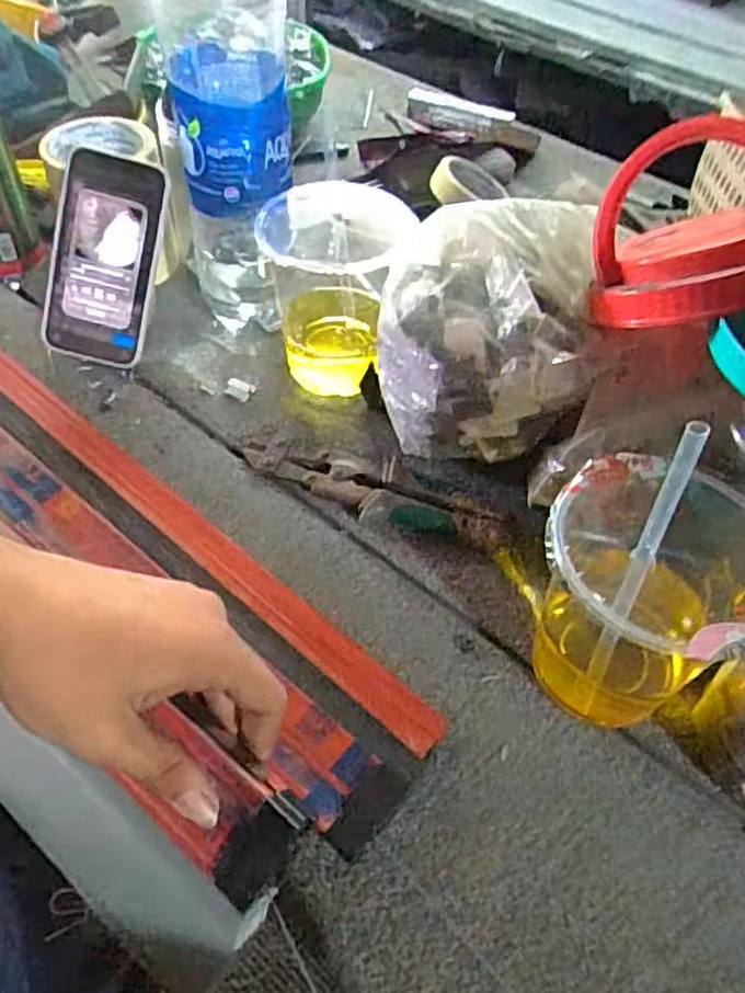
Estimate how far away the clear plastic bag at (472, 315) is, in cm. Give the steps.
Edge pixels: (488, 201), (489, 463)
Physical size across the view ≈ 17.3 cm
Size in the image = √((489 − 488)² + (463 − 201)²) = 262 px
Focal length ≈ 720 px
Depth = focal length × physical size ÷ size in the image = 720 × 17.3 ÷ 262 = 47.5 cm
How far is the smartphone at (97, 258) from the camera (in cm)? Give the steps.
Edge pixels: (121, 156), (87, 362)
Physical size across the view ≈ 17.3 cm
Size in the image = √((121 − 87)² + (362 − 156)²) = 209 px
Depth = focal length × physical size ÷ size in the image = 720 × 17.3 ÷ 209 = 59.6 cm
